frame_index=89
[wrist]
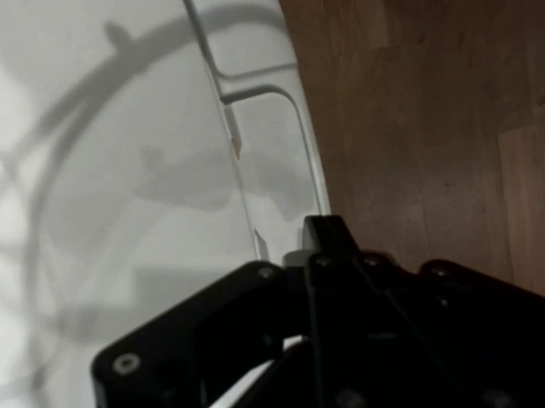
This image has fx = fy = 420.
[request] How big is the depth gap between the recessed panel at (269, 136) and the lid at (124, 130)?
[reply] 2.6cm.
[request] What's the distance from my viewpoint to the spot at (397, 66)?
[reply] 85.9cm.
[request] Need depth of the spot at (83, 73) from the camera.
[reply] 16.2cm.
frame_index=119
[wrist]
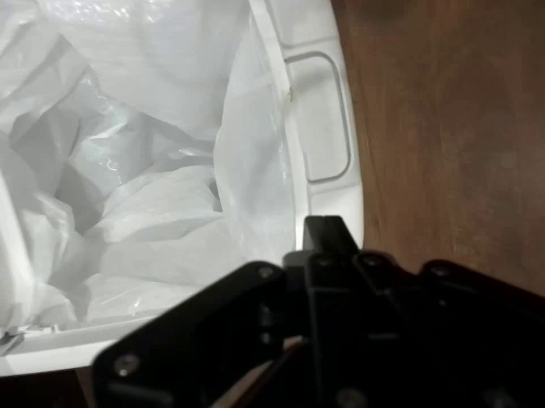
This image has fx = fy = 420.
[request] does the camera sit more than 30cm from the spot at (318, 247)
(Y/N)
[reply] N.
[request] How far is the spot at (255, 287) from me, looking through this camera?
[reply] 11.3cm.
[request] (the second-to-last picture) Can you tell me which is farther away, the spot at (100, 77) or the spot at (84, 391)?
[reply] The spot at (100, 77).
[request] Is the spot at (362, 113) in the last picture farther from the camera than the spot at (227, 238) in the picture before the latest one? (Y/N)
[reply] Y.
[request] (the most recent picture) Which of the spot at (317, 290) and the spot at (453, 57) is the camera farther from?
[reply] The spot at (453, 57).
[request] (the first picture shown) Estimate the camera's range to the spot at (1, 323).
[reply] 16.2cm.
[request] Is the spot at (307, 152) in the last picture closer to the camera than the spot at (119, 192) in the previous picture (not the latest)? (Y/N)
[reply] N.
